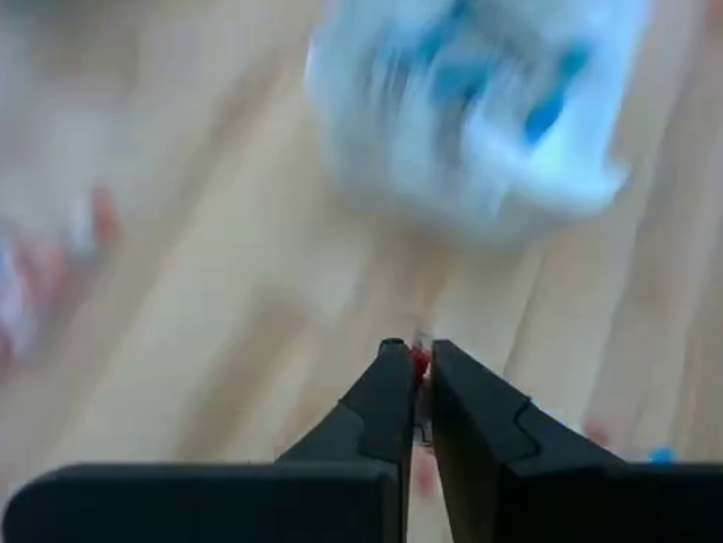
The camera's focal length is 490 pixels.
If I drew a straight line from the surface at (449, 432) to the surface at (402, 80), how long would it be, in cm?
23.5 centimetres

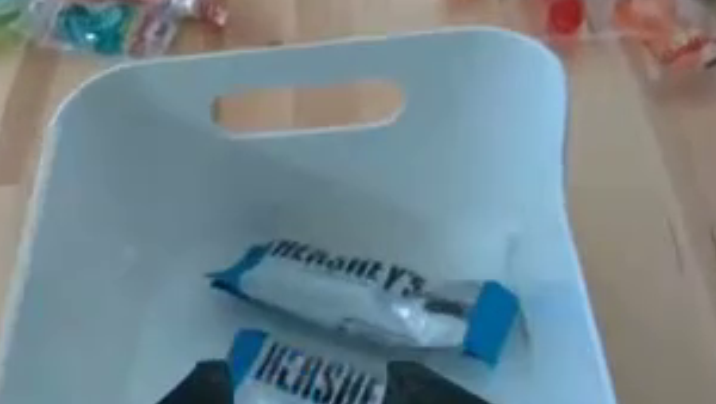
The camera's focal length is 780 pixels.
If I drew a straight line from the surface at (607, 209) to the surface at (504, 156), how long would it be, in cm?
6.3 centimetres

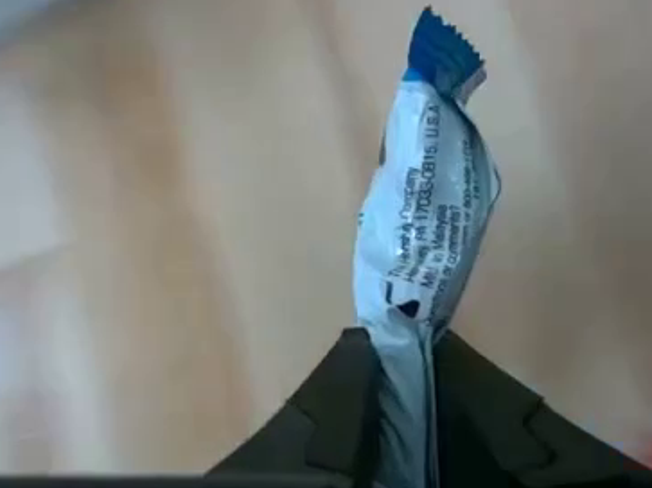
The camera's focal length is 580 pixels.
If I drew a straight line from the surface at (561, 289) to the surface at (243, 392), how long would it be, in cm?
8.1 centimetres

